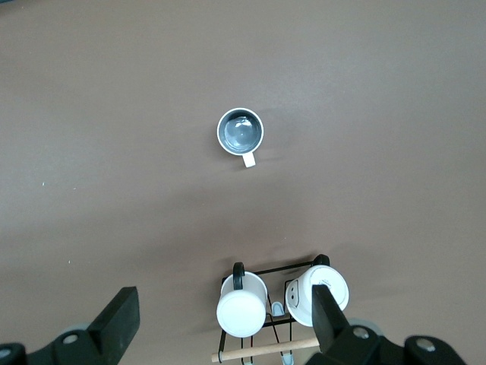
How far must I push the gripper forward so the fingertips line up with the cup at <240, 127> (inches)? 16.7 inches
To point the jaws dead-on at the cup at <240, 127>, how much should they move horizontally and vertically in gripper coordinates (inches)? right: 0.2 inches and up: 4.8 inches
